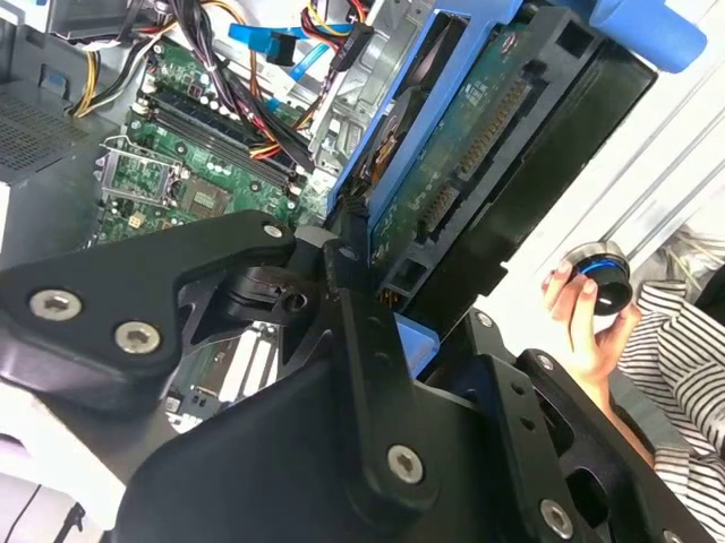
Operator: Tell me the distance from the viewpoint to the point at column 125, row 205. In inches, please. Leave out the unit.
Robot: 17.6
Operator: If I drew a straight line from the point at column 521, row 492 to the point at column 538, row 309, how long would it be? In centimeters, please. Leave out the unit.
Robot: 49.2
